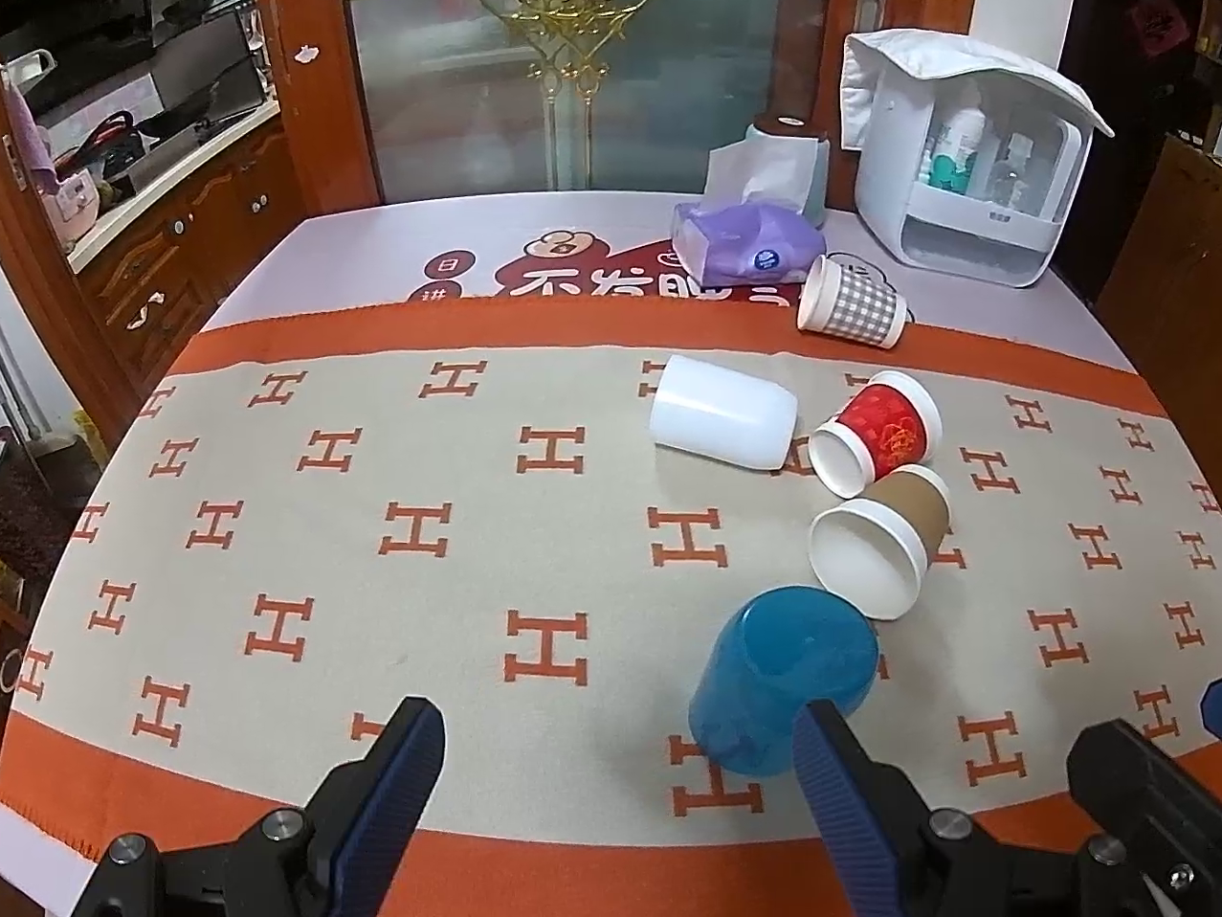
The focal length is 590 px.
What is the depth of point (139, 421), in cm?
45.4
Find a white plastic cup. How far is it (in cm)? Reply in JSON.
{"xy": [713, 412], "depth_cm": 38.0}
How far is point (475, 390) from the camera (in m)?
0.46
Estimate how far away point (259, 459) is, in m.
0.42
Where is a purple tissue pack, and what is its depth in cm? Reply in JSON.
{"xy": [744, 243], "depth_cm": 52.3}
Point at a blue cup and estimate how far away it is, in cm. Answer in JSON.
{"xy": [798, 645], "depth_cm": 22.7}
